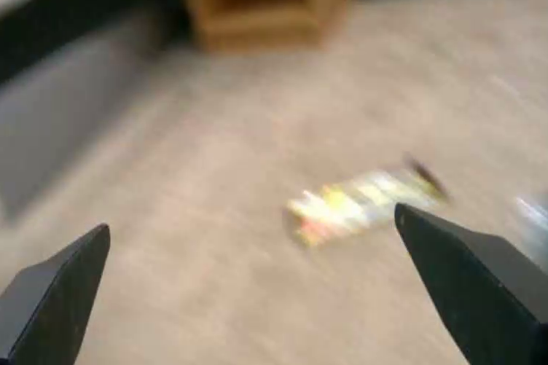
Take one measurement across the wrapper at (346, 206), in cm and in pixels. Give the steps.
Real size ≈ 21.2 cm
Edge pixels: (292, 224), (436, 178)
Apparent size = sqrt((436 - 292)^2 + (224 - 178)^2) = 151 px
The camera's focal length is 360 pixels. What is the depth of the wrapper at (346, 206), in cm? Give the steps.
Distance = focal length * real size / apparent size = 360 * 21.2 / 151 = 50.5 cm
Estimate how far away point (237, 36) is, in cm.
109.3
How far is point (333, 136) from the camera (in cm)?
65.9
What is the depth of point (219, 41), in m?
1.134
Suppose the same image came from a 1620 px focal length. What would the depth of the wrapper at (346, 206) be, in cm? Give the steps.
Distance = focal length * real size / apparent size = 1620 * 21.2 / 151 = 227.4 cm
